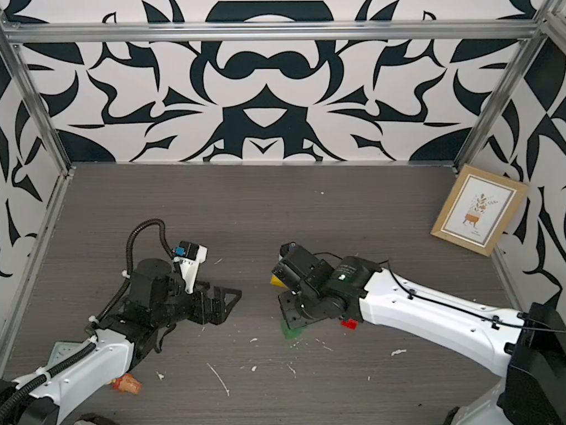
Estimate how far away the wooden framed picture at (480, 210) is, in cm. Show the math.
Physical size ~ 19.1 cm
Edge pixels: (465, 247), (494, 173)
Size in the image = sqrt((494 - 465)**2 + (247 - 173)**2) = 79 px
Focal length ~ 420 px
Depth = focal length * physical size / size in the image = 420 * 19.1 / 79 = 101.5 cm
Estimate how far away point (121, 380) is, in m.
0.821
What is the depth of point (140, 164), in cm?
124.3
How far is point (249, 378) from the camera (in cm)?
85.9
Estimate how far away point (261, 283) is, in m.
0.986
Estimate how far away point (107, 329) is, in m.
0.629
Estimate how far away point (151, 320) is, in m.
0.681
